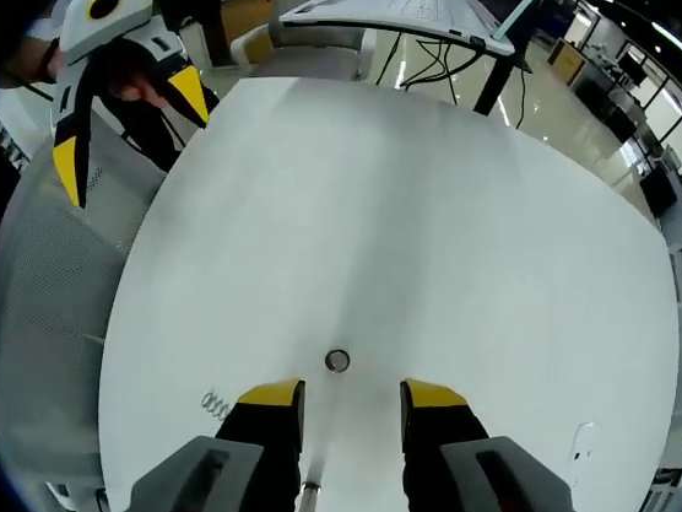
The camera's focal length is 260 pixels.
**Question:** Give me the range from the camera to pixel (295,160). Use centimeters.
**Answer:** around 27.4 cm

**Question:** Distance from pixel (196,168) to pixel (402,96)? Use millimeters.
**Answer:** around 306 mm

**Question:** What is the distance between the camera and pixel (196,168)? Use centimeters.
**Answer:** around 27.1 cm

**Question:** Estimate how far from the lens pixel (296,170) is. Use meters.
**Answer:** around 0.269 m

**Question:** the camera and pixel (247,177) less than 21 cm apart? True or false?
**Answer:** false

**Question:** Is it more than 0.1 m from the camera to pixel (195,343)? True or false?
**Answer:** true

